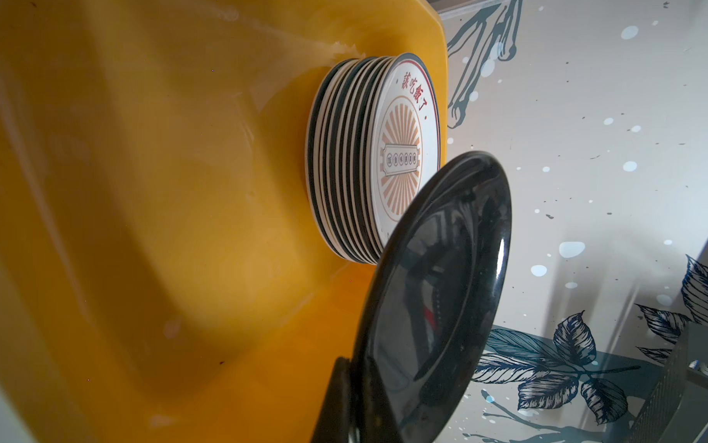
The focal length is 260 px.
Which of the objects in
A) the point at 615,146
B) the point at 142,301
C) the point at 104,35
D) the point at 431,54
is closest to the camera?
the point at 104,35

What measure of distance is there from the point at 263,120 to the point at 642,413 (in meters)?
0.690

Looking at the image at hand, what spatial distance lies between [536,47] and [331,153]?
319 millimetres

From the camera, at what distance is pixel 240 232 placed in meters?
0.171

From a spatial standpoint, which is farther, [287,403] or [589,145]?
[589,145]

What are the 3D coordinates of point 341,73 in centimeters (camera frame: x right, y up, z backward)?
(-1.0, 10.6, -20.0)

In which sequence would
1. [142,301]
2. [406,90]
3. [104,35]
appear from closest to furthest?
1. [104,35]
2. [142,301]
3. [406,90]

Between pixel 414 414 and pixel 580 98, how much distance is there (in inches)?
15.47

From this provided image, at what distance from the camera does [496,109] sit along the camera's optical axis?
0.373 m

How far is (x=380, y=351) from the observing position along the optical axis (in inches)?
4.77

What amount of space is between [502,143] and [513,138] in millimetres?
15

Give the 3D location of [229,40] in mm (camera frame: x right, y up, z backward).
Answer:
(-72, 97, -149)

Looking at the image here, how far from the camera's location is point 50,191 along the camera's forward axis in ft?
0.323

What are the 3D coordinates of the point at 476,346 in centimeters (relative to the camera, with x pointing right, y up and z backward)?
(8.1, -7.8, -17.4)

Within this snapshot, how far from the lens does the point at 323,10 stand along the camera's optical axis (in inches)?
7.42

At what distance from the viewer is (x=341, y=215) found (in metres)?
0.194

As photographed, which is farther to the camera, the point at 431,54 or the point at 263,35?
the point at 431,54

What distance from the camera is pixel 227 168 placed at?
15.9 centimetres

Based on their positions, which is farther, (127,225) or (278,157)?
(278,157)

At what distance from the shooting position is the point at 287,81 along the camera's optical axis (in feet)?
0.620

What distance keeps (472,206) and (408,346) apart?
3.20 inches

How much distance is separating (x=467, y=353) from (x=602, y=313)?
440 millimetres

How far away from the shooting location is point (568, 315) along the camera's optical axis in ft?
1.546
